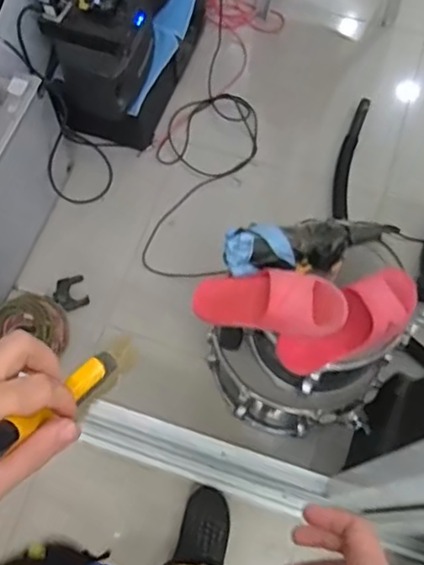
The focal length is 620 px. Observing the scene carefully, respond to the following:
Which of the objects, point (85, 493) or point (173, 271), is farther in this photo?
point (173, 271)

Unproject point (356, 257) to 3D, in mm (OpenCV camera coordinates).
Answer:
(246, -43, 1090)

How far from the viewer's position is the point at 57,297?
5.409ft

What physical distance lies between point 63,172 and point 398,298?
1.093 metres

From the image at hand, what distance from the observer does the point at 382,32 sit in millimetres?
2028

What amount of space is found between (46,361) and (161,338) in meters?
1.367

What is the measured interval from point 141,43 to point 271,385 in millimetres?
870

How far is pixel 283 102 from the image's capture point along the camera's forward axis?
189.7 cm

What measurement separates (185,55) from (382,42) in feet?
2.069

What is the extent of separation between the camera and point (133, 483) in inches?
55.69

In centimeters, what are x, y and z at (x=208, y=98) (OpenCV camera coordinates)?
(-1.2, -55.9, 189.3)

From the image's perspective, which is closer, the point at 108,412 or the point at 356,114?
the point at 108,412

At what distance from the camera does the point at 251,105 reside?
1.891 m

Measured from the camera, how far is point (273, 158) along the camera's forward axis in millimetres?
1845

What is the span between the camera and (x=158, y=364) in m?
1.809

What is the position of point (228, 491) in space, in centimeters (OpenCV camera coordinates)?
(3.5, 46.4, 139.9)

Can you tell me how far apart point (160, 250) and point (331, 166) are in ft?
1.800

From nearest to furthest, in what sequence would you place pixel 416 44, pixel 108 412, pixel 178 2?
pixel 108 412 → pixel 178 2 → pixel 416 44

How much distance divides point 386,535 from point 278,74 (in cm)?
133.4

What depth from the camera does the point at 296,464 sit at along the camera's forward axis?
147.3 cm

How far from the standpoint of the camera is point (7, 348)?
405 mm

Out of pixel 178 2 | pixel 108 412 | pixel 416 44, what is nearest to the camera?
pixel 108 412

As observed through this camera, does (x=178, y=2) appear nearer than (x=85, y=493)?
No
